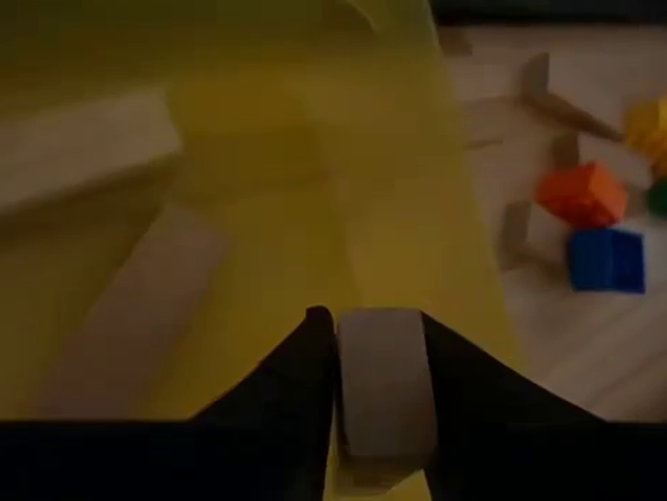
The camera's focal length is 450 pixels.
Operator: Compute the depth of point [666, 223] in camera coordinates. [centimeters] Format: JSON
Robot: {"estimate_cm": 32.1}
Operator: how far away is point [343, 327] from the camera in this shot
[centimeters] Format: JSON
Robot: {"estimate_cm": 8.6}
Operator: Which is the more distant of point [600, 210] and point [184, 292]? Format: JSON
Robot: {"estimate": "point [600, 210]"}
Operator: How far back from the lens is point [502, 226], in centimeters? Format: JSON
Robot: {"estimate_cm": 23.9}
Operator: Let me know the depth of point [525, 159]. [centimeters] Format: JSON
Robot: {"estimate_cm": 25.5}
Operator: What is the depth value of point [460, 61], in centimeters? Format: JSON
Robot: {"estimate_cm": 23.9}
